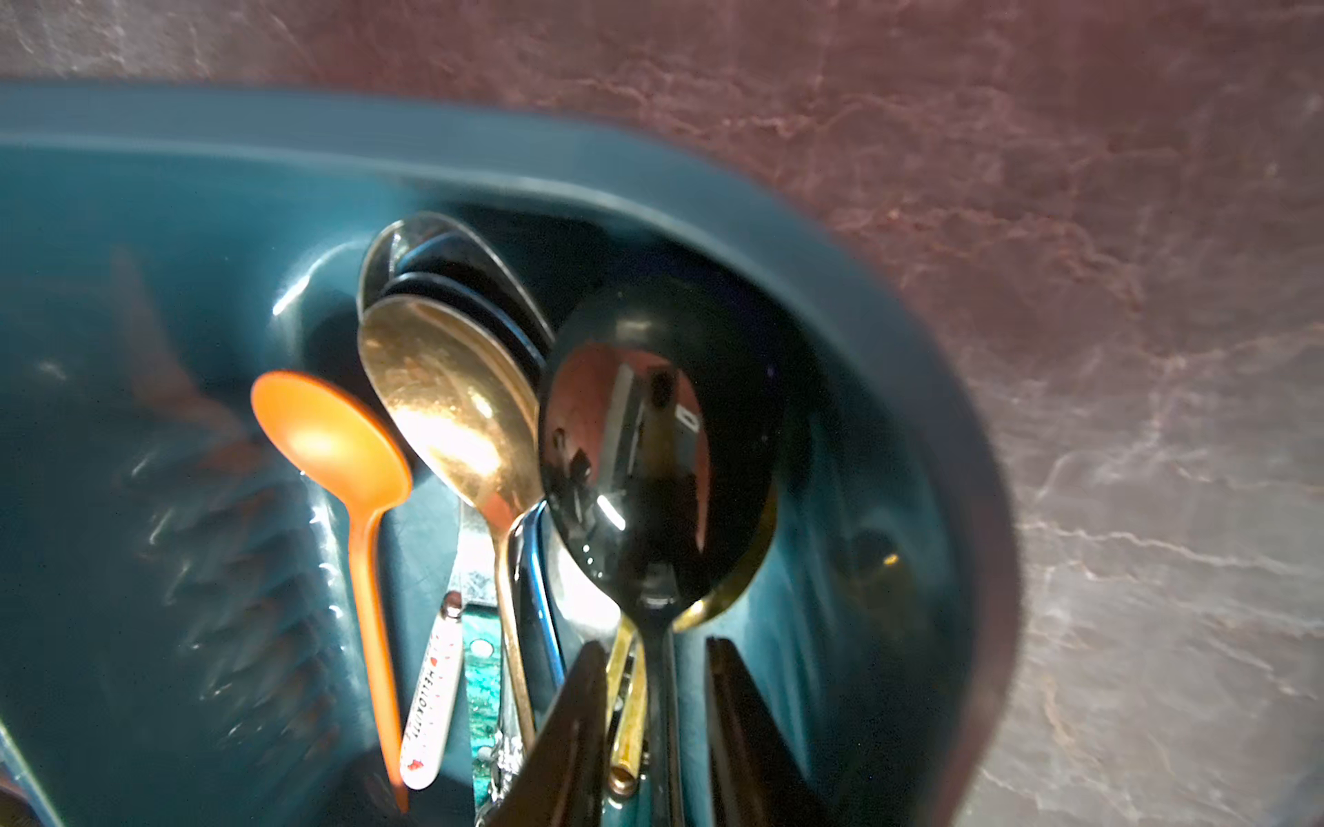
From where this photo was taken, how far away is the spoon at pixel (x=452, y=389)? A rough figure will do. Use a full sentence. Measured from the camera, the spoon at pixel (x=452, y=389) is 0.09 m away.
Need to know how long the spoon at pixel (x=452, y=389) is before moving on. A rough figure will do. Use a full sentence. The real-world length of the spoon at pixel (x=452, y=389) comes to approximately 0.05 m.
